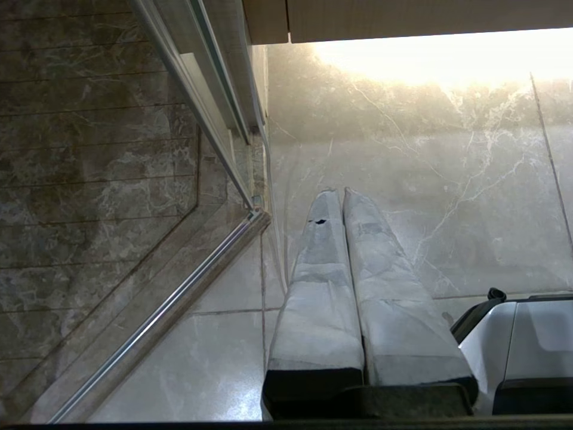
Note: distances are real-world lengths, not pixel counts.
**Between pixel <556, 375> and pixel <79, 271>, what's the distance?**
approx 79.4 cm

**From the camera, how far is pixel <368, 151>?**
Maybe 82.8 cm.

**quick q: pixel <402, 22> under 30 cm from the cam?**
nope

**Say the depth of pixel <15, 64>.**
93.0 cm.

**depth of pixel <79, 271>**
Somewhere near 76.4 cm.

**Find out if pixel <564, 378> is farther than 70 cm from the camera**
nope

